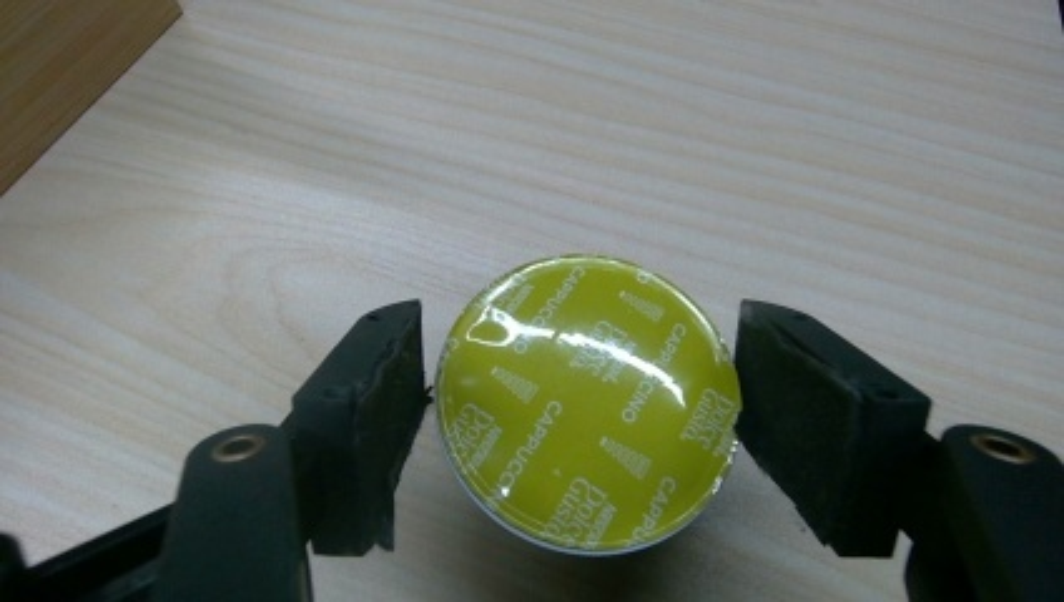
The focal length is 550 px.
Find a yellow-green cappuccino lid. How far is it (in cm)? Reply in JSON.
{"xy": [588, 382], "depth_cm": 8.1}
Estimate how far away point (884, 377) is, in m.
0.067
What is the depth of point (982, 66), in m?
0.187
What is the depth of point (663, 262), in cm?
14.8
